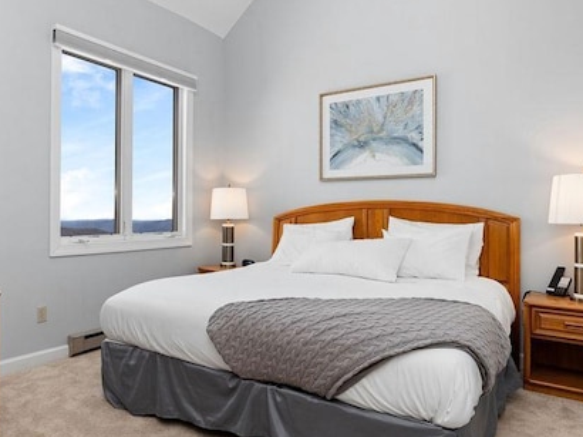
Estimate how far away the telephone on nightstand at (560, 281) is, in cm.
301.8
